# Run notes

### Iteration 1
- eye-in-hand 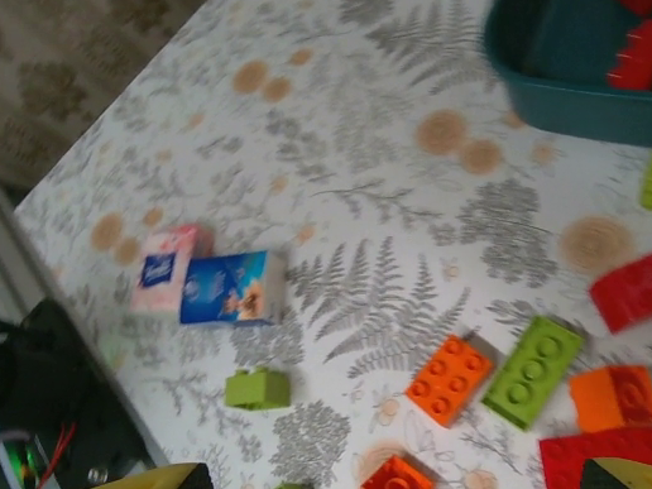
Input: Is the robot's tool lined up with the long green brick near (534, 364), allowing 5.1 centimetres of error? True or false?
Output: False
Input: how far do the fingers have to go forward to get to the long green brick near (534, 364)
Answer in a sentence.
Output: I'd say 17.5 centimetres.
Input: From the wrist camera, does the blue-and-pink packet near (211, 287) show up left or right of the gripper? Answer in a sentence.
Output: For the blue-and-pink packet near (211, 287), it's left.

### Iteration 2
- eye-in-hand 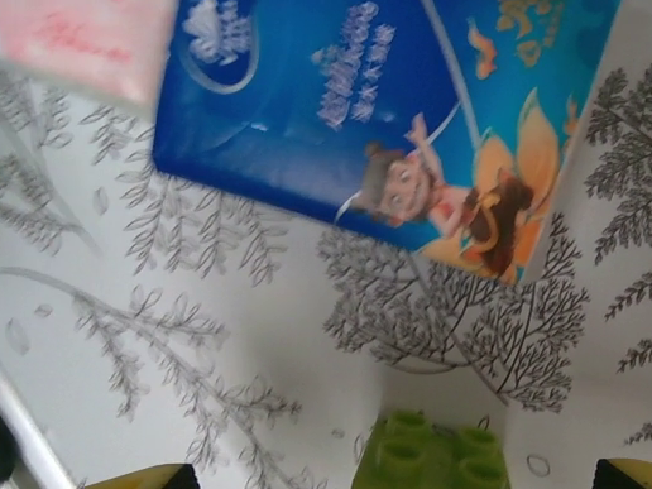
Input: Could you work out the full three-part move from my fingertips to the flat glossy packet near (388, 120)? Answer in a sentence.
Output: The move is 0.2 centimetres to the left, 6.3 centimetres up and 1.8 centimetres forward.

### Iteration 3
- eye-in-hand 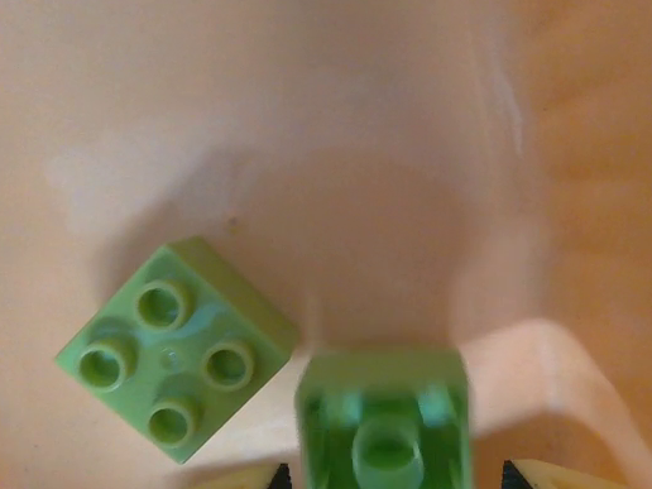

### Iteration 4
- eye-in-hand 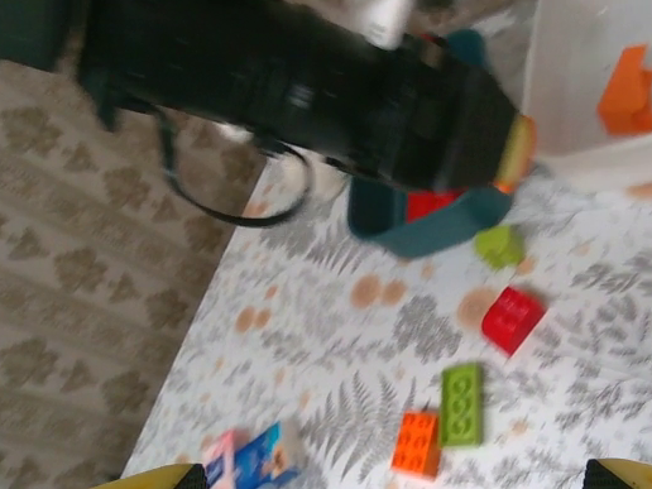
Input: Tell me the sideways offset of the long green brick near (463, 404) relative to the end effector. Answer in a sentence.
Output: My estimate is 5.7 centimetres to the right.
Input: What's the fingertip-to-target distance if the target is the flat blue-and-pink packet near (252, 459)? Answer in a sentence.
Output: It measures 43.3 centimetres.
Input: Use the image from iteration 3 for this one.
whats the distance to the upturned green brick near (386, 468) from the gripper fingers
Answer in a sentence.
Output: The gap is 0.8 centimetres.
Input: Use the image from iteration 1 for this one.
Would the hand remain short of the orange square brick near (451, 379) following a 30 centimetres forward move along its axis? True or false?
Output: False
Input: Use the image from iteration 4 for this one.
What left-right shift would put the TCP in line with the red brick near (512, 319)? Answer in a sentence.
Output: I'd say 9.3 centimetres to the right.
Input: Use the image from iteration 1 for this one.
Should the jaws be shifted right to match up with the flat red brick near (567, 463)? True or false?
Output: True
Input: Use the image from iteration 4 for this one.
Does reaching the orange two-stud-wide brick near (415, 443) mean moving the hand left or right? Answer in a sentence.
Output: I'm going with right.
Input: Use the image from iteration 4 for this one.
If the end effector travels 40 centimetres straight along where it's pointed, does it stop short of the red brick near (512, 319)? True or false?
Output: False
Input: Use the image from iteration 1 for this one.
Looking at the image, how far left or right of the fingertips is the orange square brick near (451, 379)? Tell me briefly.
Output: Looks like 3.5 centimetres to the right.
